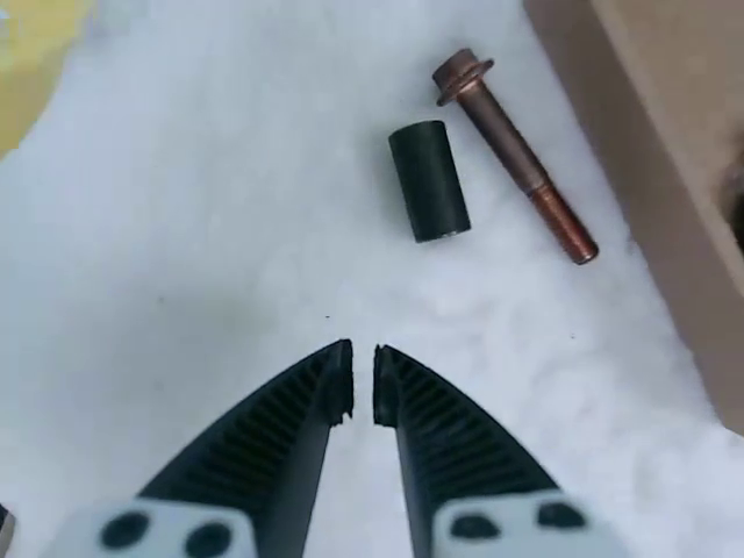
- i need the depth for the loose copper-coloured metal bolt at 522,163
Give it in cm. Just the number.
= 16.7
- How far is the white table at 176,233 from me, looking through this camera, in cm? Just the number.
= 17.0
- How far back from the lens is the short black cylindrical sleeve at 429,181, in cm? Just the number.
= 16.0
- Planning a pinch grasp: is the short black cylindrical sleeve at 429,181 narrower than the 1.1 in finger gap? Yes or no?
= yes
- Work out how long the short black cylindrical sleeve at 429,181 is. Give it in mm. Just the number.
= 35
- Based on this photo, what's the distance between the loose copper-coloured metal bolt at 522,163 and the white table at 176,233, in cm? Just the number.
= 11.3
